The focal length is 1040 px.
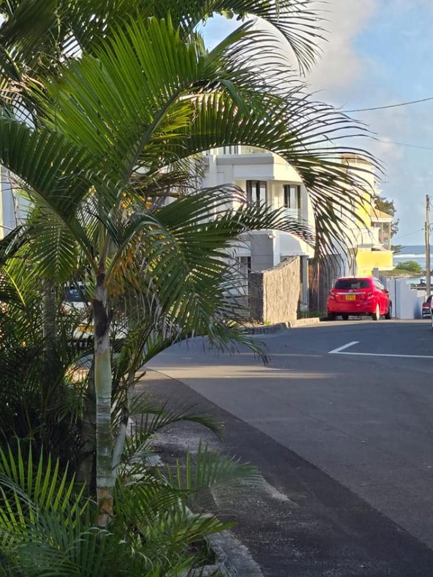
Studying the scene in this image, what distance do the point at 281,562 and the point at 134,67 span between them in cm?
383

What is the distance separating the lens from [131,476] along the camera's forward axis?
6.05 meters

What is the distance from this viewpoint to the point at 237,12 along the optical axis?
24.4 feet

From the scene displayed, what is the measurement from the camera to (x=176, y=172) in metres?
5.80

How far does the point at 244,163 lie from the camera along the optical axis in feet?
160

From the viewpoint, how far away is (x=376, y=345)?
82.8 ft

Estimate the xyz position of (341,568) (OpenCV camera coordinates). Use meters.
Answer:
(0.81, 1.82, 6.84)

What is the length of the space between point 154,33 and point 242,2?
2.99 metres

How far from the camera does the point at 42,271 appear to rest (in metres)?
5.57

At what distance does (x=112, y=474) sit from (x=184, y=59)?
1902 mm

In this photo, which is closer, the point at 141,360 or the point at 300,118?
the point at 300,118

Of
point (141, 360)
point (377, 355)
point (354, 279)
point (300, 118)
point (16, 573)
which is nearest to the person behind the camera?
point (16, 573)

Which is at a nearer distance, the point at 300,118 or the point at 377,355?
the point at 300,118

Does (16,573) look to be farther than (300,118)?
No

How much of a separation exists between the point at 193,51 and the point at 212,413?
31.1 ft

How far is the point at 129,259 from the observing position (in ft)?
15.7

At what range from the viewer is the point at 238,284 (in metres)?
5.19

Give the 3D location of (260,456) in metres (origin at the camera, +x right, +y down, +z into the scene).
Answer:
(0.44, 1.70, 10.61)

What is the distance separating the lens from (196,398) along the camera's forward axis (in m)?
15.2

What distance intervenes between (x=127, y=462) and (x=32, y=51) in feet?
9.80

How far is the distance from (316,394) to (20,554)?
11.5m

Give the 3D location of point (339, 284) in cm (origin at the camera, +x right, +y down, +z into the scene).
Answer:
(463, -14, 3947)

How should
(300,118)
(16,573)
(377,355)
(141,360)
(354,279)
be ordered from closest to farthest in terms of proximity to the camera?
(16,573) → (300,118) → (141,360) → (377,355) → (354,279)
